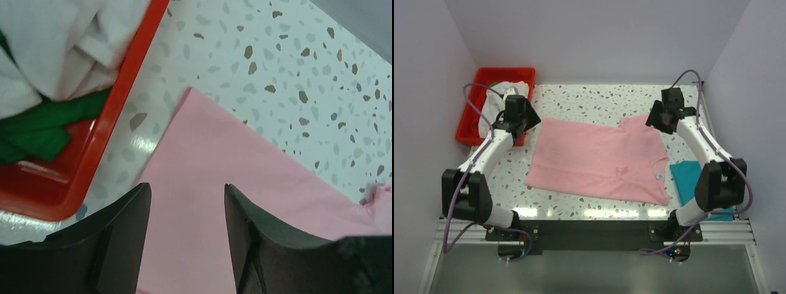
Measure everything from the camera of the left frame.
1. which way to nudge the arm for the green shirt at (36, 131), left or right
left
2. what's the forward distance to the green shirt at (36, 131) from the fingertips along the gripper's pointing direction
Estimated 75 mm.
